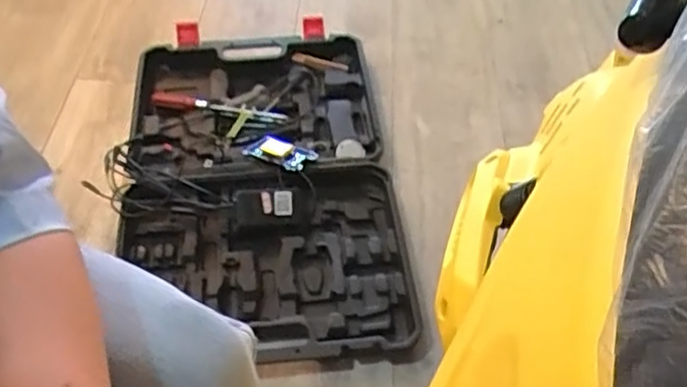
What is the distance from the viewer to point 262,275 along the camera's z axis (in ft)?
3.11

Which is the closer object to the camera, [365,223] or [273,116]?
[365,223]

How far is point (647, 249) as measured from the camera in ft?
0.75

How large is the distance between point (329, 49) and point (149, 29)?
1.203ft

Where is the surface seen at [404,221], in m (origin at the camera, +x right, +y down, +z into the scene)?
(0.093, 0.043, 1.013)

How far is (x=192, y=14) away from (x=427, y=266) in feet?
2.34

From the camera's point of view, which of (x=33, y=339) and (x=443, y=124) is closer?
(x=33, y=339)

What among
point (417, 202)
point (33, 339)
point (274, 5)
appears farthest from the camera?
point (274, 5)

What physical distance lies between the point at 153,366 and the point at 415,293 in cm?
60.7

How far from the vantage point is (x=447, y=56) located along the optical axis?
1.15 m

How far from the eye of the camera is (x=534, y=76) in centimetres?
131.6

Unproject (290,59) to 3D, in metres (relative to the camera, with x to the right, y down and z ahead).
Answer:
(-0.094, -0.235, 1.171)

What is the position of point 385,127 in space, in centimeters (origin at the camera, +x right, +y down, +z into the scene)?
(6.9, -10.9, 109.8)

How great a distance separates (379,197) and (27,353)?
77.5 cm

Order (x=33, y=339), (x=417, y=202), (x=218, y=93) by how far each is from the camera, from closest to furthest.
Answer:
(x=33, y=339) → (x=417, y=202) → (x=218, y=93)

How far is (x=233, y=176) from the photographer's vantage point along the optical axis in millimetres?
1024

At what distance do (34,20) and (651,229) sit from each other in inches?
53.37

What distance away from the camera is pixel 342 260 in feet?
3.15

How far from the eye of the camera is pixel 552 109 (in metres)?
0.84

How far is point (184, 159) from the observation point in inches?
41.64

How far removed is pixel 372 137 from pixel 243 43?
0.31m

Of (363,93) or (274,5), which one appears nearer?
(363,93)

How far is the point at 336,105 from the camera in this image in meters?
1.12
